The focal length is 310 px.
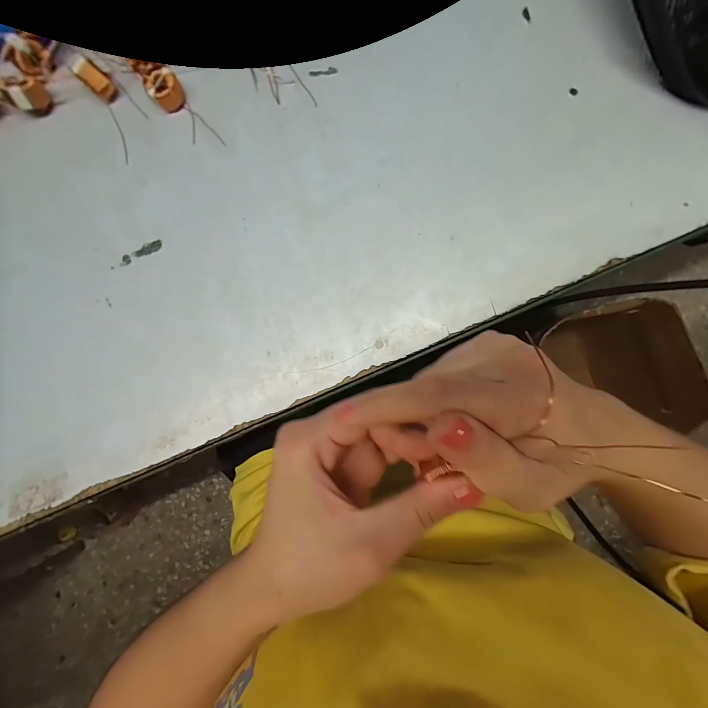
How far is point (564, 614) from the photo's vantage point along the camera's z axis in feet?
0.527

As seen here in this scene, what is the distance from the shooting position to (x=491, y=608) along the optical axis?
0.169 m

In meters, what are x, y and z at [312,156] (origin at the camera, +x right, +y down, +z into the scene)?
(-0.031, -0.146, 0.232)

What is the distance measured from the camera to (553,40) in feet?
0.774

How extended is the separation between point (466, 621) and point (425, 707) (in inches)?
1.64

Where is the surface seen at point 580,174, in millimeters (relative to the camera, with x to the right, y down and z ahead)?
(166, -131, 229)

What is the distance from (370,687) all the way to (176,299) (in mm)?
252

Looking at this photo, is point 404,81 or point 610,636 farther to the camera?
point 404,81

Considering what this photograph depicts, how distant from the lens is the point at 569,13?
0.236 m

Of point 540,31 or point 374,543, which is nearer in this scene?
point 374,543

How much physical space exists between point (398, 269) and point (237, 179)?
0.137 meters

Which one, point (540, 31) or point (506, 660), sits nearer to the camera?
point (506, 660)

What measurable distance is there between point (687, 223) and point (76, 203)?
0.448 metres

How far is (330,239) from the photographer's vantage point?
0.227 meters

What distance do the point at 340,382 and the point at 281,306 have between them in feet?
0.229

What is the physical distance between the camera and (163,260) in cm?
23.2

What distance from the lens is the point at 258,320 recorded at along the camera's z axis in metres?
0.225

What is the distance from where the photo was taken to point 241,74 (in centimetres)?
23.9

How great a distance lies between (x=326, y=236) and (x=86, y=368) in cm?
19.8

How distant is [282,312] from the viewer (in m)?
0.226

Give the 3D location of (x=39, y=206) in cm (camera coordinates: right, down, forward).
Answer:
(-23.8, -11.1, 23.6)
